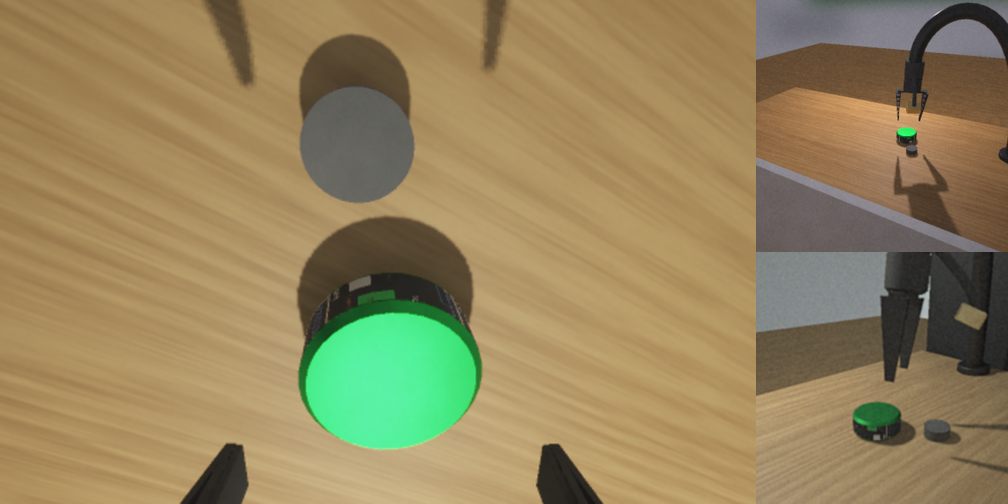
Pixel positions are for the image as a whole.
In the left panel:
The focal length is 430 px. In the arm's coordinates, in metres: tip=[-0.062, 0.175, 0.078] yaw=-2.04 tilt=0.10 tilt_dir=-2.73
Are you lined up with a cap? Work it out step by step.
Cap: at (357, 143)
Going straight down, the gripper lands at: (382, 322)
Error right in the picture ≈ -0.008 m
Error up in the picture ≈ 0.071 m
Picture right, in the arm's axes = (cos(yaw), sin(yaw)) = (cos(-2.04), sin(-2.04)) = (-0.452, -0.892)
Picture up, in the arm's axes = (-sin(yaw), cos(yaw)) = (0.892, -0.452)
Move = error right · picture right + error up · picture up = -0.008 · (-0.452, -0.892) + 0.071 · (0.892, -0.452) = (0.067, -0.025) m
New position = tip + move = (-0.062, 0.175) + (0.067, -0.025) = (0.005, 0.150) m
Length of the move = √(0.067² + (-0.025)²) = 0.072 m
Lined up (within 0.02 m)? 0.072 ≥ 0.02, so no
